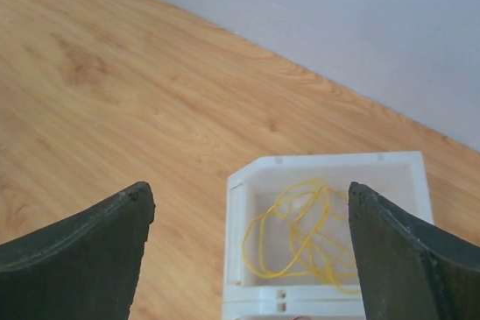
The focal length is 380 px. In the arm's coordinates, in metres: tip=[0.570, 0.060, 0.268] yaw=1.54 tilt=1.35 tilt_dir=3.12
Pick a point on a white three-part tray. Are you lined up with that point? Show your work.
White three-part tray: pixel (264, 302)
Going straight down, the gripper lands at: (277, 279)
Error right in the picture: about -0.008 m
Error up in the picture: about -0.026 m
Picture right, in the arm's axes = (cos(yaw), sin(yaw)) = (cos(1.54), sin(1.54)) = (0.031, 1.000)
Picture up, in the arm's axes = (-sin(yaw), cos(yaw)) = (-1.000, 0.031)
Move = error right * picture right + error up * picture up = -0.008 * (0.031, 1.000) + (-0.026) * (-1.000, 0.031) = (0.026, -0.009) m
New position = tip + move = (0.570, 0.060) + (0.026, -0.009) = (0.596, 0.051) m
Distance to move = sqrt(0.026^2 + (-0.009)^2) = 0.028 m
Lined up (within 0.02 m)? 0.028 >= 0.02, so no
